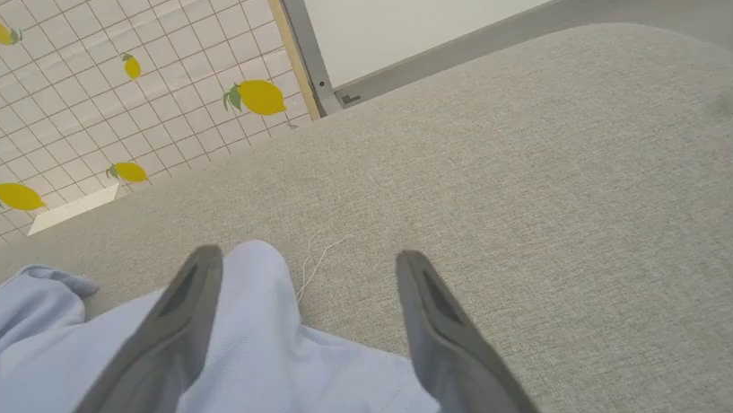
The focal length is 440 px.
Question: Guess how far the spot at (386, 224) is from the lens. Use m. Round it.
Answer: 0.28 m

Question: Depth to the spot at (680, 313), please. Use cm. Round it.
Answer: 21 cm

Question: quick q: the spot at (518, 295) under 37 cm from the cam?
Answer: Yep

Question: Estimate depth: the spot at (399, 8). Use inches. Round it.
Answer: 38 in

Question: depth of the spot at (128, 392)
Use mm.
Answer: 63 mm

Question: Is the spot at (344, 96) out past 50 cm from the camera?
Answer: Yep

